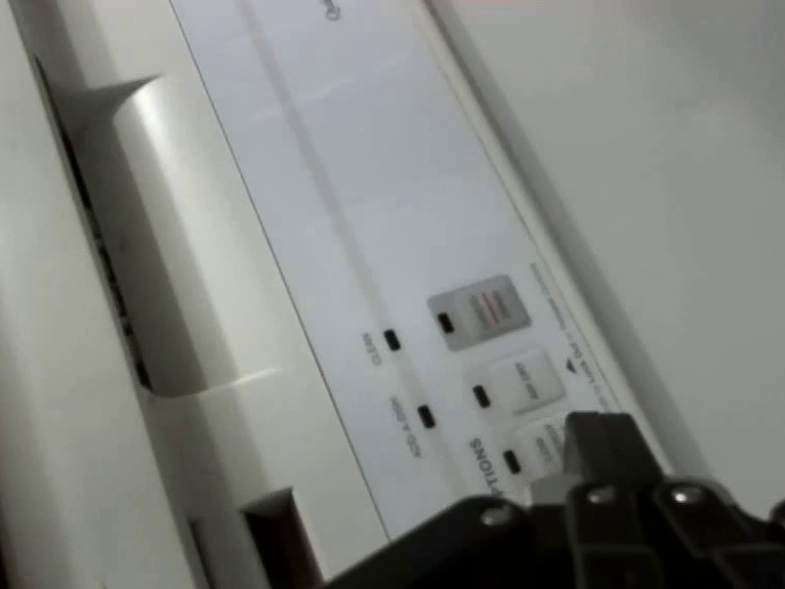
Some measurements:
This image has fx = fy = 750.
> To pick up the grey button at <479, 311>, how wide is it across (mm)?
About 17 mm, judging by the image.
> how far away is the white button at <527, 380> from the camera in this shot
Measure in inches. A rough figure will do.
Its depth is about 8 in.
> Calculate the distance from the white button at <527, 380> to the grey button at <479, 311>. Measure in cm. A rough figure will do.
Estimated: 2 cm.
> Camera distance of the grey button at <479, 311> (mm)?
The camera is 199 mm from the grey button at <479, 311>.
